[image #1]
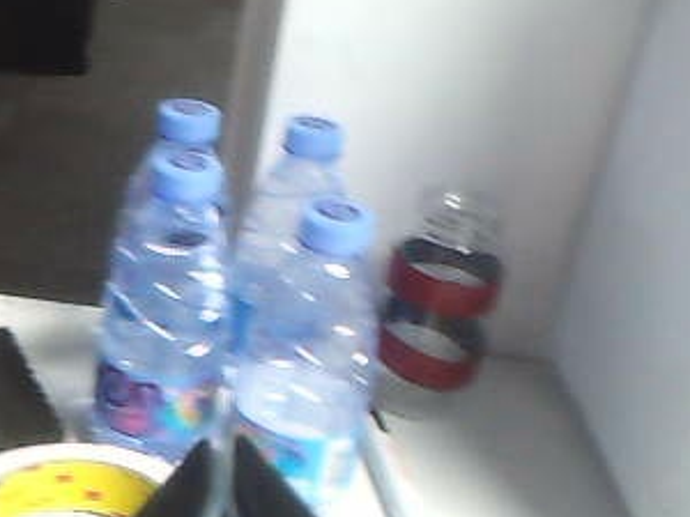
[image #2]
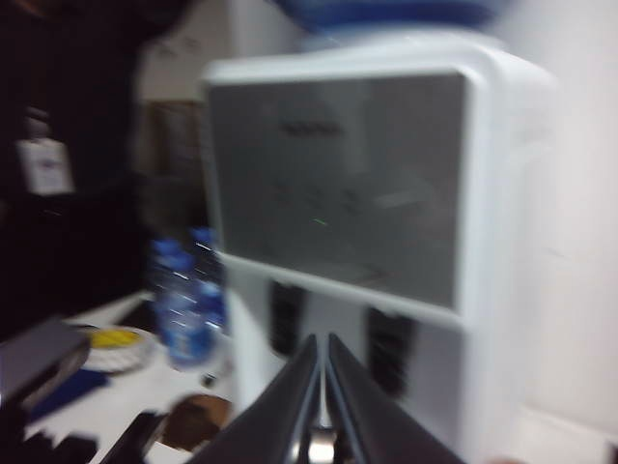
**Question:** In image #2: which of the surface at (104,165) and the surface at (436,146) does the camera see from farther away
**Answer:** surface at (104,165)

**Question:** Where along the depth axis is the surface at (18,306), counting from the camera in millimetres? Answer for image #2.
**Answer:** 1016

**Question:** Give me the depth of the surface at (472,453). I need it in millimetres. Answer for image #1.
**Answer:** 614

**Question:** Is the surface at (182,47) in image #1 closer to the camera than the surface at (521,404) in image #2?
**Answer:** no

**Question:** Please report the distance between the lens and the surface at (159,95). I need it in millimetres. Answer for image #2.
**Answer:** 2573

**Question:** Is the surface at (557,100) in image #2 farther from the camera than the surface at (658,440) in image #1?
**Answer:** no

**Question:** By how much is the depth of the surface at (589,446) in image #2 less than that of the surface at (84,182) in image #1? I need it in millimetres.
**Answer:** 2078

